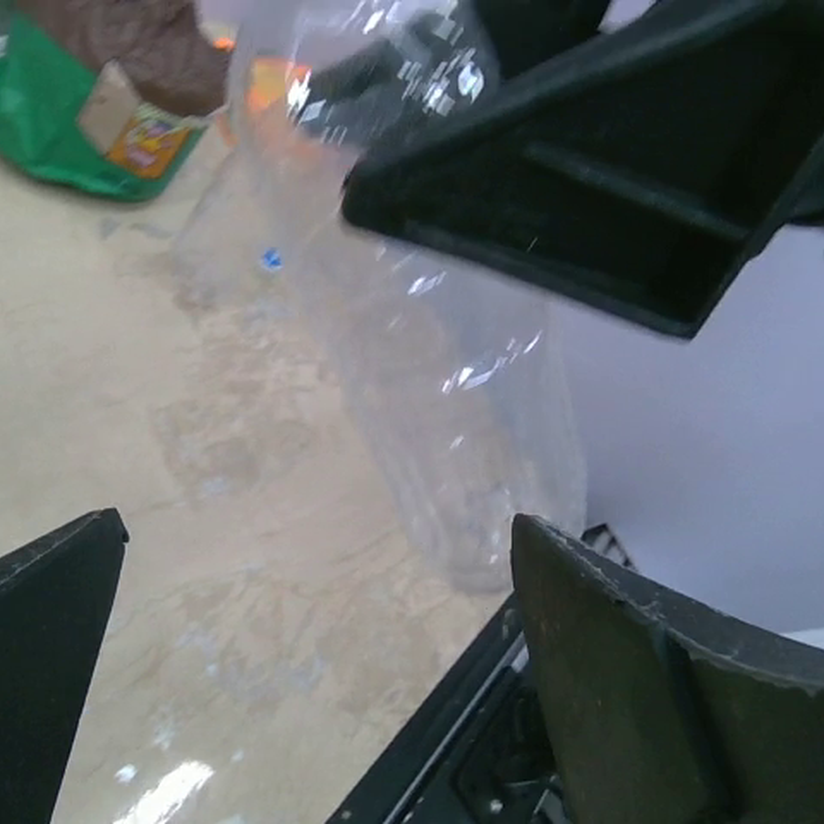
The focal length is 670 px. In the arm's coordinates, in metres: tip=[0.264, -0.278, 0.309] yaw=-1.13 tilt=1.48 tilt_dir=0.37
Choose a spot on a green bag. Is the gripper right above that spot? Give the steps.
Green bag: at (48, 103)
Spot straight below the gripper: (3, 732)
Error right in the picture ≈ -0.096 m (measured in the arm's xy plane; from this camera angle, the point appears right of the landing spot)
Error up in the picture ≈ 0.383 m
Picture right, in the arm's axes = (cos(yaw), sin(yaw)) = (cos(-1.13), sin(-1.13)) = (0.427, -0.904)
Picture up, in the arm's axes = (-sin(yaw), cos(yaw)) = (0.904, 0.427)
Move = error right · picture right + error up · picture up = -0.096 · (0.427, -0.904) + 0.383 · (0.904, 0.427) = (0.305, 0.250) m
Goal = tip + move = (0.264, -0.278) + (0.305, 0.250) = (0.569, -0.028) m
Length of the move = √(0.305² + 0.250²) = 0.394 m
Lined up (within 0.02 m)? 0.394 ≥ 0.02, so no
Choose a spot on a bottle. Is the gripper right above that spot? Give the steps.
Bottle: at (460, 378)
Spot straight below the gripper: (3, 732)
Error right in the picture ≈ 0.024 m
Error up in the picture ≈ 0.036 m
Picture right, in the arm's axes = (cos(yaw), sin(yaw)) = (cos(-1.13), sin(-1.13)) = (0.427, -0.904)
Picture up, in the arm's axes = (-sin(yaw), cos(yaw)) = (0.904, 0.427)
Move = error right · picture right + error up · picture up = 0.024 · (0.427, -0.904) + 0.036 · (0.904, 0.427) = (0.043, -0.006) m
Goal = tip + move = (0.264, -0.278) + (0.043, -0.006) = (0.307, -0.284) m
Length of the move = √(0.043² + (-0.006)²) = 0.043 m
Lined up (within 0.02 m)? 0.043 ≥ 0.02, so no
